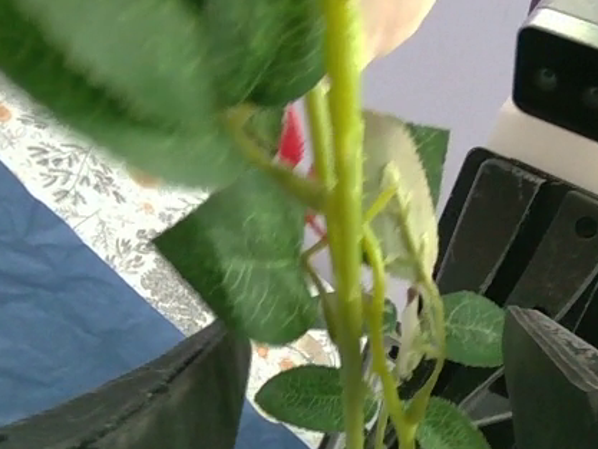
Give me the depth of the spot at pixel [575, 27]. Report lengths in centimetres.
19cm
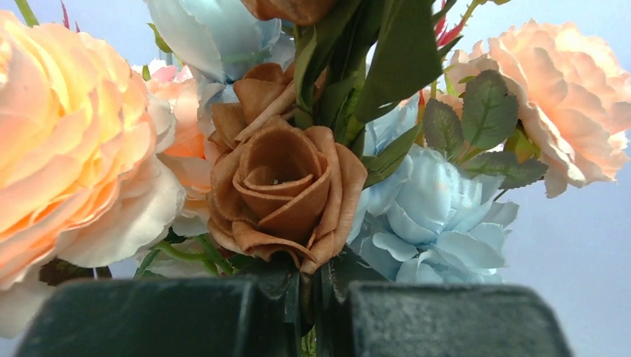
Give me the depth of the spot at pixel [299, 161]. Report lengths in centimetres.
9cm
